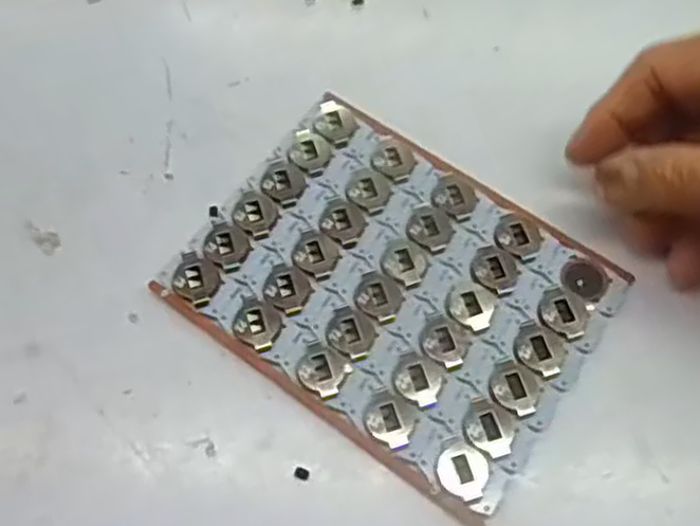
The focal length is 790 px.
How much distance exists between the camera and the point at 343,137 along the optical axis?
0.33m

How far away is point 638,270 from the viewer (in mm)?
310

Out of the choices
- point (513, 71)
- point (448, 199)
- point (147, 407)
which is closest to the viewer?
point (147, 407)

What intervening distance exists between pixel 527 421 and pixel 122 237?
0.17m

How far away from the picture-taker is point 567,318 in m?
0.30

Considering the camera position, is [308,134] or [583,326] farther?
[308,134]

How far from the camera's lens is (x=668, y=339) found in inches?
11.91

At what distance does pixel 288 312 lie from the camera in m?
0.30

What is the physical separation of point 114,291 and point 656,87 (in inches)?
8.55

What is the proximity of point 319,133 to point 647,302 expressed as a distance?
147 millimetres

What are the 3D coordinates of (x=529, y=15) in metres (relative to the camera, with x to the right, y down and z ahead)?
(0.084, -0.117, 0.369)

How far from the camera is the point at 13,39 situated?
350 millimetres

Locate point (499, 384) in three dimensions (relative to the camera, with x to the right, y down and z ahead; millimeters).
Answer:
(54, 44, 288)

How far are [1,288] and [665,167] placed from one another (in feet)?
0.82

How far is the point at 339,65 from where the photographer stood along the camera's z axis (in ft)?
1.17

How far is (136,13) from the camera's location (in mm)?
361

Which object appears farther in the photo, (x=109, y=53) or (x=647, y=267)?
(x=109, y=53)

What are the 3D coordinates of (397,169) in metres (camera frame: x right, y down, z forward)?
(0.019, -0.039, 0.324)

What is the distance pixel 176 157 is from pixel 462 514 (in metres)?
0.18

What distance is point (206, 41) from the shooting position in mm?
357

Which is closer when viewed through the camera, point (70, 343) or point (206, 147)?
point (70, 343)

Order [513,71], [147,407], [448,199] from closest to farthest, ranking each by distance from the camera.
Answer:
[147,407]
[448,199]
[513,71]

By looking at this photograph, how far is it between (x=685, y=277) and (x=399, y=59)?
15.4 cm
